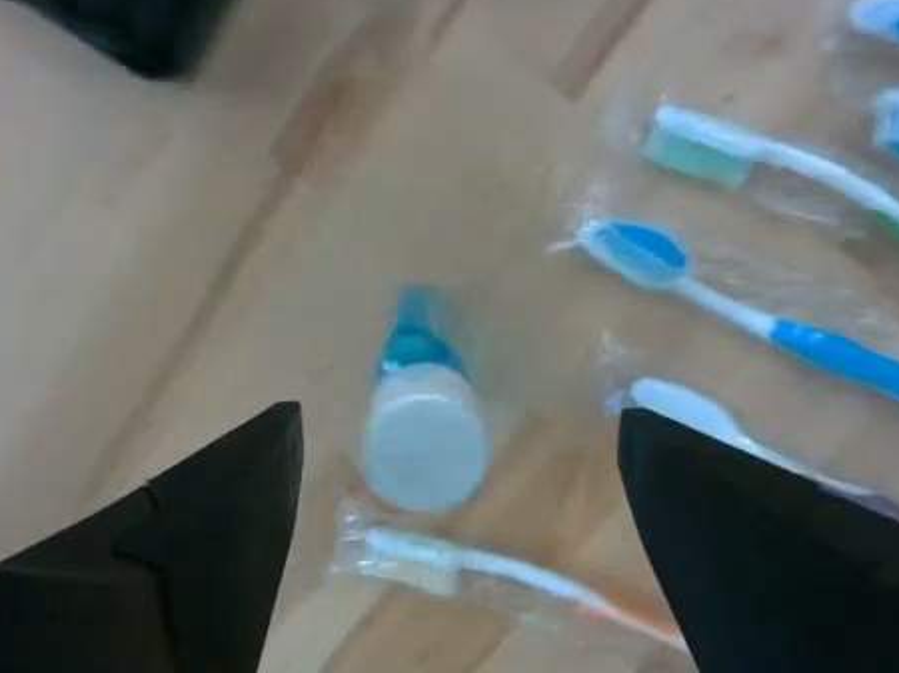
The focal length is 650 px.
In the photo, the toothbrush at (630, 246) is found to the right of the gripper.
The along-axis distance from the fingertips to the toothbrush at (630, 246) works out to 7cm.
